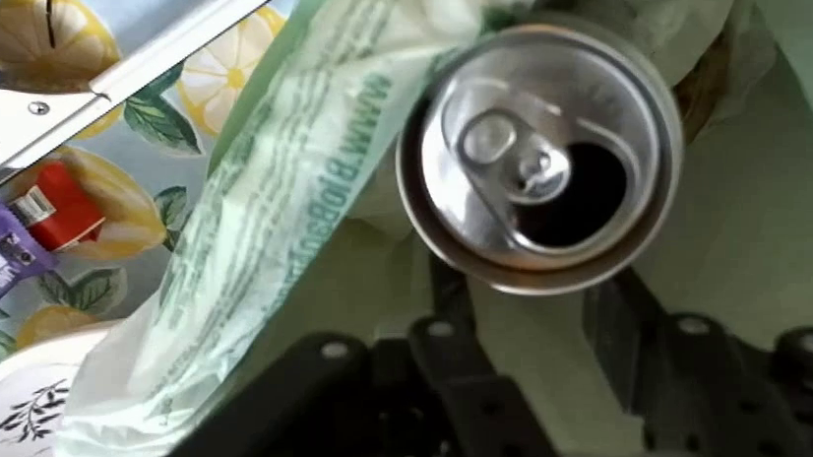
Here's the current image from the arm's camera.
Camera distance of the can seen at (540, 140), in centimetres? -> 14.0 centimetres
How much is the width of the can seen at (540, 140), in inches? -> 2.1 inches
